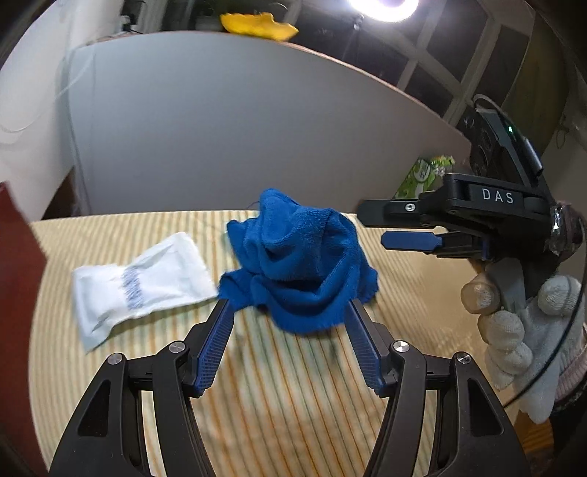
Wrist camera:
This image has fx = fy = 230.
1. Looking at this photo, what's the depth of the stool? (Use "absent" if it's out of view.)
absent
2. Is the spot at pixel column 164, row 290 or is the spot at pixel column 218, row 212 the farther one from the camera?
the spot at pixel column 218, row 212
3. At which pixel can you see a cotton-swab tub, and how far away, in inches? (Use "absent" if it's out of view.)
absent
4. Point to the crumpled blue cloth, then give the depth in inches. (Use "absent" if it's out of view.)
column 296, row 264, 6.3 inches
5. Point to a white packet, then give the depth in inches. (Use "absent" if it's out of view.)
column 139, row 283, 5.8 inches
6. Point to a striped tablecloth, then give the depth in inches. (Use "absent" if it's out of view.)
column 294, row 404, 5.3 inches
